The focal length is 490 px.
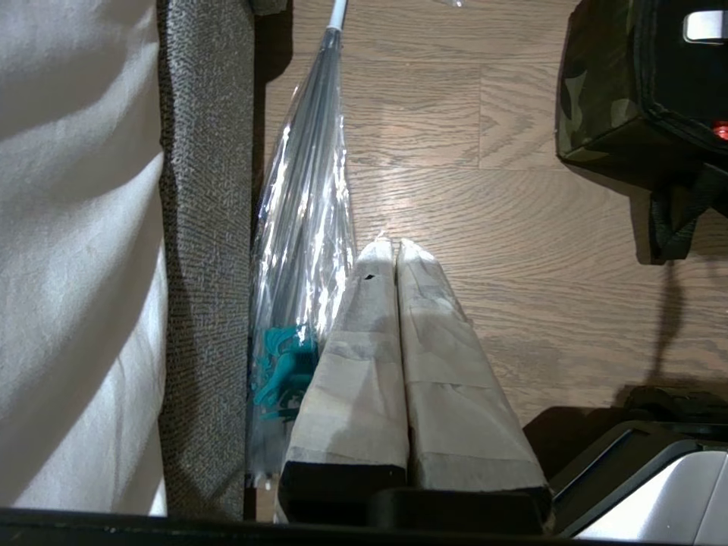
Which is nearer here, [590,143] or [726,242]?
[590,143]

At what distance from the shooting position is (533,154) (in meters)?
0.617

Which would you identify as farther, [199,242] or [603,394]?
[603,394]

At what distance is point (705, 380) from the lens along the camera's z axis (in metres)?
0.610

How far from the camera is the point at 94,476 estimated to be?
0.632 feet

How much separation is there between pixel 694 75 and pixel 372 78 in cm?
33.7

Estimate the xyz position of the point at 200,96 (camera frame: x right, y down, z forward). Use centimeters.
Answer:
(-10.9, -11.7, 32.5)

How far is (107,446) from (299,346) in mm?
313

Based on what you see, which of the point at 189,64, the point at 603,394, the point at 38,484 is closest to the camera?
the point at 38,484

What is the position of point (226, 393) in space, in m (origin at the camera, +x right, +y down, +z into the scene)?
(-0.114, 0.099, 0.401)

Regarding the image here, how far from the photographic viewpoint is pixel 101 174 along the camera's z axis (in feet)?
0.695

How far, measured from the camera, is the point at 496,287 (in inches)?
24.14

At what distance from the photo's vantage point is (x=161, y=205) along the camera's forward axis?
10.80 inches

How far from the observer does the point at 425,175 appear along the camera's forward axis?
0.618 metres

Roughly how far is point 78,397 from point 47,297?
0.048 metres

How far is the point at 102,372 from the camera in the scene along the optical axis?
21.1 centimetres

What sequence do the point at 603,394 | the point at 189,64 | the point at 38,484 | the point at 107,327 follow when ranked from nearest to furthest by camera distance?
the point at 38,484
the point at 107,327
the point at 189,64
the point at 603,394

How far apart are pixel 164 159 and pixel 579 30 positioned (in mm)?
507

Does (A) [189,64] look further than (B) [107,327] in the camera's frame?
Yes

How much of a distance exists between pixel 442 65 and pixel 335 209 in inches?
8.95

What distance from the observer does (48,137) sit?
0.175 meters

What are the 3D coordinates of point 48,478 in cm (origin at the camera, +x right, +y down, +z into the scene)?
(-11.5, 7.5, 17.4)

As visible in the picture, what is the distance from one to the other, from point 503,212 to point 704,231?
24.3 cm
